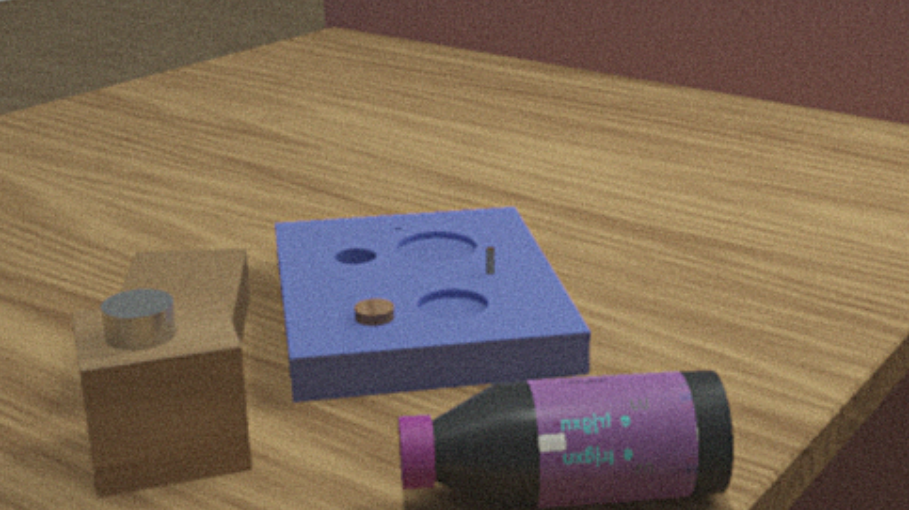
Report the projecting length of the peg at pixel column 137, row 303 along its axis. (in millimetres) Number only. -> 15
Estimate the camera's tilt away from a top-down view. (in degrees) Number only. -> 68
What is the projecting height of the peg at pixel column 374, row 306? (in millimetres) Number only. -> 6
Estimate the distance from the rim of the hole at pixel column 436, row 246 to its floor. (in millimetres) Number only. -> 4
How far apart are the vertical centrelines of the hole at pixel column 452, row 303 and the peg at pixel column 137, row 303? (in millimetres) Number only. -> 171
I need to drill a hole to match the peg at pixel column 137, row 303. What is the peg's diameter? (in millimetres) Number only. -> 30
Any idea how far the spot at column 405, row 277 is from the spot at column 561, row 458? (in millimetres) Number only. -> 217
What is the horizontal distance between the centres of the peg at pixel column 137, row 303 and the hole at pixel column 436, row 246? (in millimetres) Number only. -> 225
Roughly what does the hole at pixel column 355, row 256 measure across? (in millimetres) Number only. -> 24
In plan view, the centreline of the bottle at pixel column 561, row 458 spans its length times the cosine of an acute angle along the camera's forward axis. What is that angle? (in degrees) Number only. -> 85
